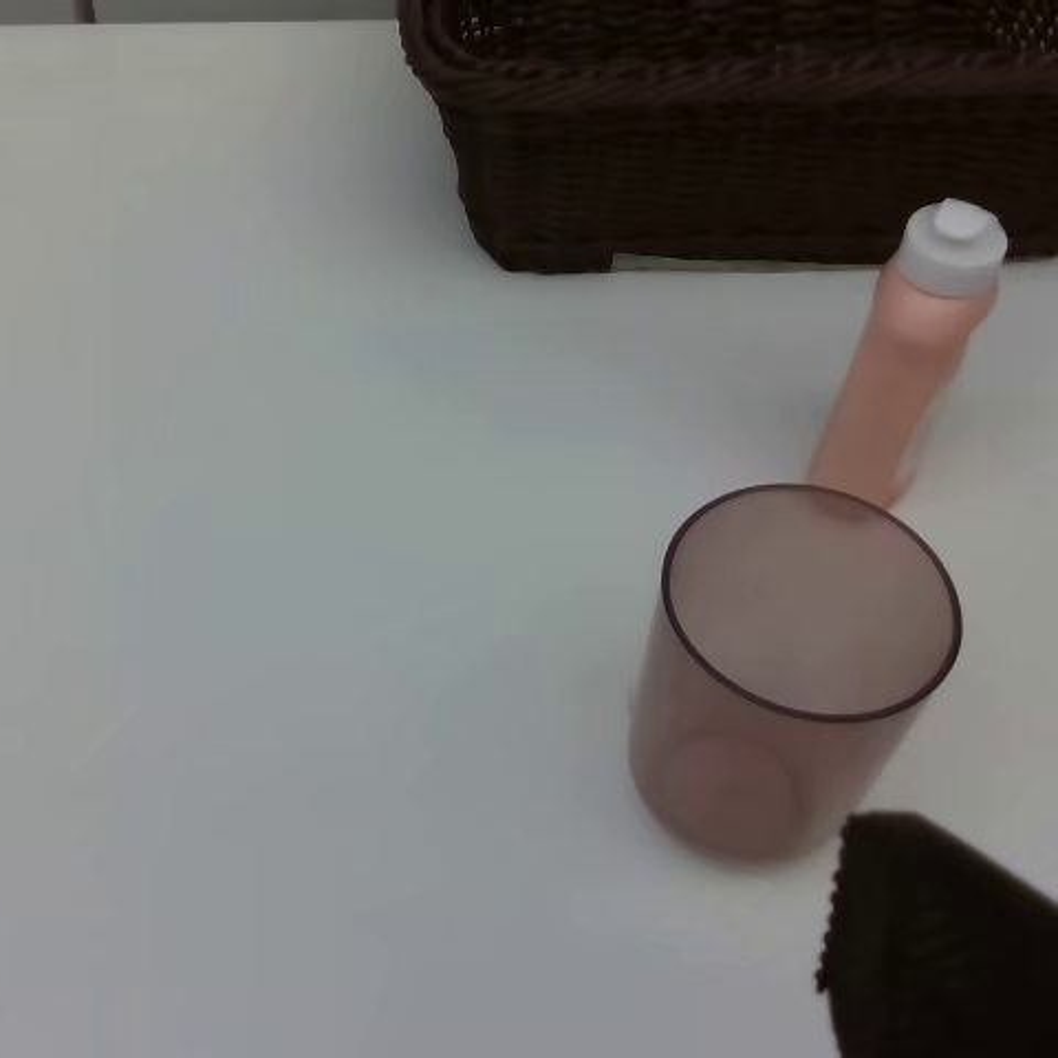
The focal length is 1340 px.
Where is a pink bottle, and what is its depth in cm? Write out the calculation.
Position in the image: (909, 364)
Edges: (864, 330), (956, 374)
Apparent span = √((956 − 864)² + (374 − 330)²) = 102 px
True span ≈ 3.1 cm
Distance = focal length × true span ÷ apparent span = 1340 × 3.1 ÷ 102 = 40.7 cm
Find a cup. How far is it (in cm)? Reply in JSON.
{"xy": [796, 662], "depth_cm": 38.7}
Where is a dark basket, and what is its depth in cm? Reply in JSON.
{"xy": [752, 131], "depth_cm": 48.1}
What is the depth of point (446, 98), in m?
0.474
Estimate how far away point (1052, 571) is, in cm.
44.5
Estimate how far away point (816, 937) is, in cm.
36.7
